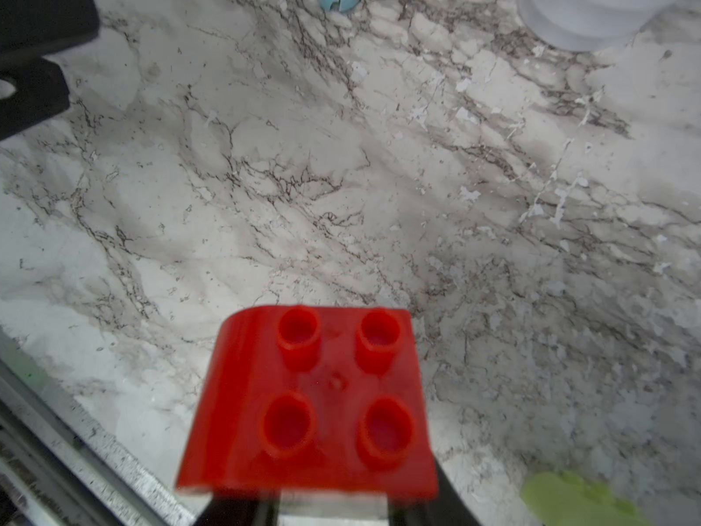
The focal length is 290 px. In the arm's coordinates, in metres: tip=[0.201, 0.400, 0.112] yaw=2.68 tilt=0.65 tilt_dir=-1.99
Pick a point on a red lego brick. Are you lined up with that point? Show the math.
Red lego brick: pixel (309, 406)
Where the gripper would land if it went straight down: (328, 429)
Error right in the image ~ -0.002 m
Error up in the image ~ 0.018 m
Image right, in the arm's axes = (cos(yaw), sin(yaw)) = (cos(2.68), sin(2.68)) = (-0.895, 0.445)
Image up, in the arm's axes = (-sin(yaw), cos(yaw)) = (-0.445, -0.895)
Move = error right * image right + error up * image up = -0.002 * (-0.895, 0.445) + 0.018 * (-0.445, -0.895) = (-0.006, -0.017) m
Target = tip + move = (0.201, 0.400) + (-0.006, -0.017) = (0.195, 0.383) m
Distance to move = sqrt((-0.006)**2 + (-0.017)**2) = 0.018 m
Lined up (within 0.02 m)? 0.018 < 0.02, so yes
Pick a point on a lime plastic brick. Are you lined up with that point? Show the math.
Lime plastic brick: pixel (576, 499)
Where the gripper would land if it went straight down: (328, 429)
Error right in the image ~ 0.131 m
Error up in the image ~ -0.055 m
Image right, in the arm's axes = (cos(yaw), sin(yaw)) = (cos(2.68), sin(2.68)) = (-0.895, 0.445)
Image up, in the arm's axes = (-sin(yaw), cos(yaw)) = (-0.445, -0.895)
Move = error right * image right + error up * image up = 0.131 * (-0.895, 0.445) + (-0.055) * (-0.445, -0.895) = (-0.093, 0.108) m
Target = tip + move = (0.201, 0.400) + (-0.093, 0.108) = (0.108, 0.508) m
Distance to move = sqrt((-0.093)**2 + 0.108**2) = 0.143 m
Lined up (within 0.02 m)? 0.143 >= 0.02, so no
